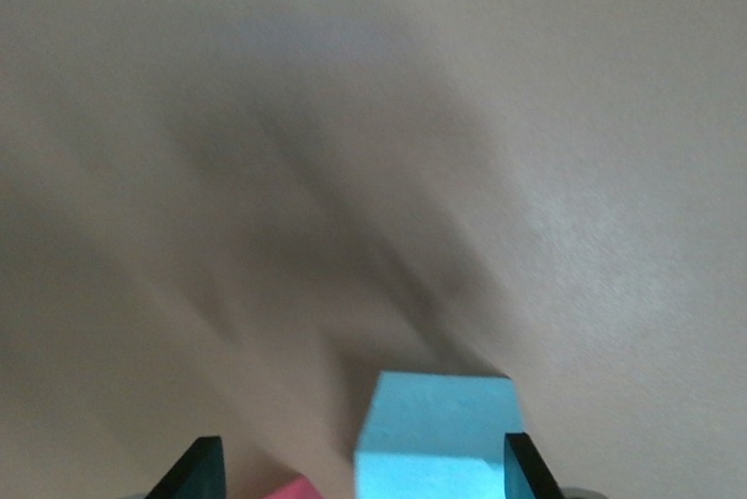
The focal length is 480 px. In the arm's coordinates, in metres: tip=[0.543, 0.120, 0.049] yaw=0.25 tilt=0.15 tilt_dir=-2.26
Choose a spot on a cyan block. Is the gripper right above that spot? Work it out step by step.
Cyan block: pixel (431, 495)
Spot straight below the gripper: (365, 440)
Gap right in the picture ≈ 0.023 m
Gap up in the picture ≈ -0.013 m
Picture right, in the arm's axes = (cos(yaw), sin(yaw)) = (cos(0.25), sin(0.25)) = (0.969, 0.247)
Picture up, in the arm's axes = (-sin(yaw), cos(yaw)) = (-0.247, 0.969)
Move = gap right × picture right + gap up × picture up = 0.023 × (0.969, 0.247) + (-0.013) × (-0.247, 0.969) = (0.025, -0.007) m
New position = tip + move = (0.543, 0.120) + (0.025, -0.007) = (0.568, 0.113) m
Length of the move = √(0.025² + (-0.007)²) = 0.026 m
Lined up (within 0.02 m)? 0.026 ≥ 0.02, so no
